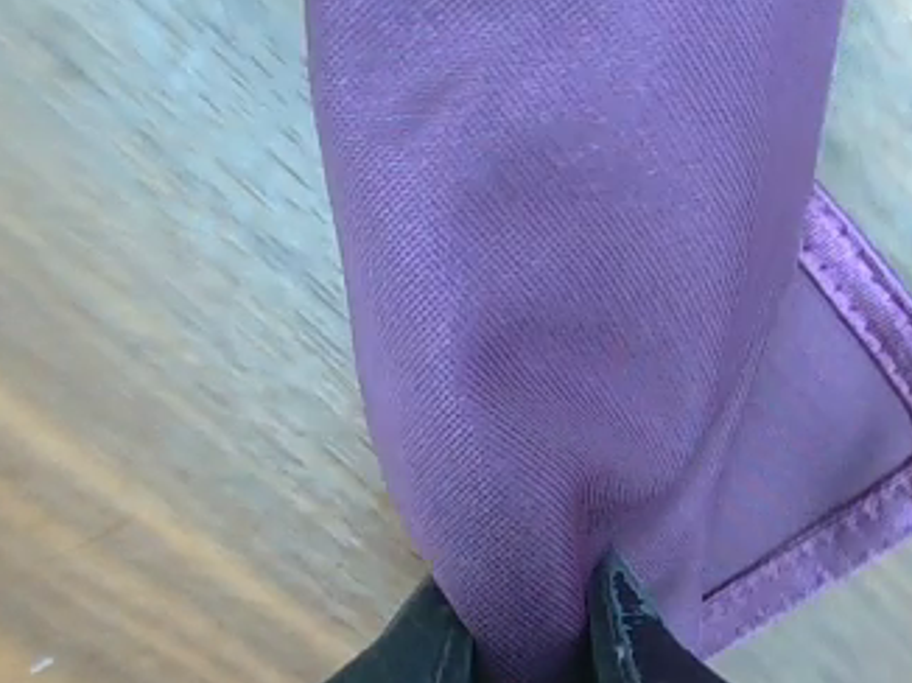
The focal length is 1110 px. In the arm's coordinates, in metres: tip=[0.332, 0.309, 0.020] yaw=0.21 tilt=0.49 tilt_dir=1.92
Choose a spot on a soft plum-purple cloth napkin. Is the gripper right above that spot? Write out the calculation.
Soft plum-purple cloth napkin: pixel (630, 340)
Spot straight below the gripper: (535, 575)
Gap right in the picture: about 0.012 m
Gap up in the picture: about 0.040 m
Picture right, in the arm's axes = (cos(yaw), sin(yaw)) = (cos(0.21), sin(0.21)) = (0.978, 0.208)
Picture up, in the arm's axes = (-sin(yaw), cos(yaw)) = (-0.208, 0.978)
Move = gap right * picture right + gap up * picture up = 0.012 * (0.978, 0.208) + 0.040 * (-0.208, 0.978) = (0.003, 0.042) m
New position = tip + move = (0.332, 0.309) + (0.003, 0.042) = (0.335, 0.351) m
Distance to move = sqrt(0.003^2 + 0.042^2) = 0.042 m
Lined up (within 0.02 m)? 0.042 >= 0.02, so no
